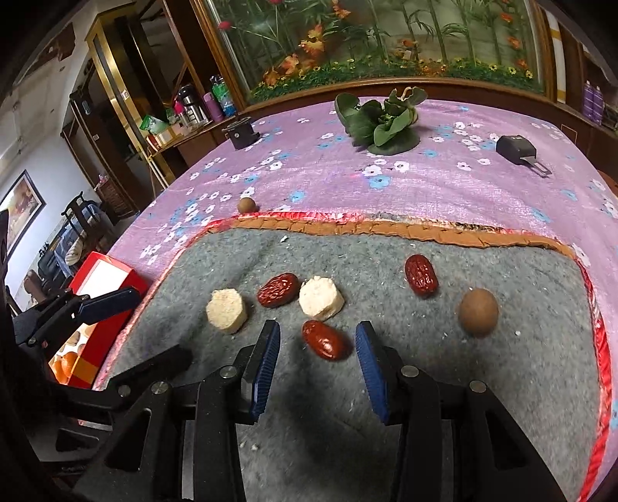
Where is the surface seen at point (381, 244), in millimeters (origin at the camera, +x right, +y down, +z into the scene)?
(48, -15, 168)

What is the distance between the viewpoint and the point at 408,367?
7.8 cm

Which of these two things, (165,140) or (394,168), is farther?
(165,140)

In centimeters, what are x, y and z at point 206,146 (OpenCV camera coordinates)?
(-73.5, -80.9, 134.0)

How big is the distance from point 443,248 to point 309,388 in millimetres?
126

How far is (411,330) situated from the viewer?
12.5 centimetres

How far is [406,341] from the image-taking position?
0.399ft

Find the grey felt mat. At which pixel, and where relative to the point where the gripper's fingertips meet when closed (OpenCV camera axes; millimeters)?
[444, 357], offset (69, 13, -21)

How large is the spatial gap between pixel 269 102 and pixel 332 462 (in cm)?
149.6

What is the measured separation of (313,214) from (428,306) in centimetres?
12.6

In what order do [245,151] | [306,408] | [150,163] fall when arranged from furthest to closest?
[150,163], [245,151], [306,408]

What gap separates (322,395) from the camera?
0.379 ft

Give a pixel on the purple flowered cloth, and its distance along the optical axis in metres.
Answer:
(425,193), 0.200 metres

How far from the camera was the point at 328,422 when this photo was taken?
10.5 centimetres

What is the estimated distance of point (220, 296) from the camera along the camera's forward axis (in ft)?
0.52

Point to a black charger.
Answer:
(516, 148)

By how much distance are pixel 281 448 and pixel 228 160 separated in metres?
0.50

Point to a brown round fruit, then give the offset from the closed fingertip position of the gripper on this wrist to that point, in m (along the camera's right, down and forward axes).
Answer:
(477,312), offset (0.082, -0.013, -0.030)

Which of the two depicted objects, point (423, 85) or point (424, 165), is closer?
point (424, 165)

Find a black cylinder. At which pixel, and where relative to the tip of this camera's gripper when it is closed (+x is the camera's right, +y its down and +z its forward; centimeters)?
(241,133), offset (-16.6, -33.0, 32.3)

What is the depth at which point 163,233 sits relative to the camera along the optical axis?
1.037ft

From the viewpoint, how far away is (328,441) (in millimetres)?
97
